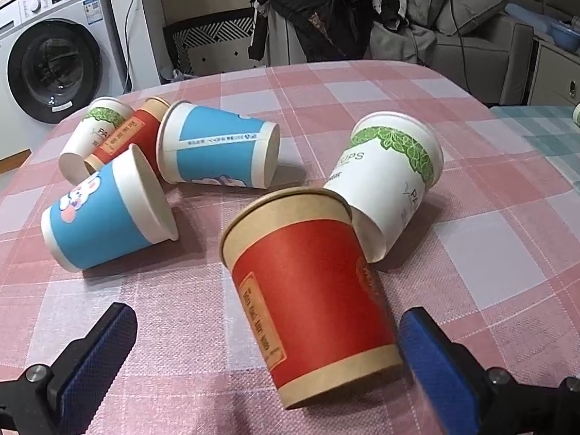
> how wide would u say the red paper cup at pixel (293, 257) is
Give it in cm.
6 cm
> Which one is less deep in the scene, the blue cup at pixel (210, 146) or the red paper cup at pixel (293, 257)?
the red paper cup
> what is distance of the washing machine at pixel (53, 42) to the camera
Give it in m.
1.03 m
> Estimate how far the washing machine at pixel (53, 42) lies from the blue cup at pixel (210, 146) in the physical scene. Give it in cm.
143 cm
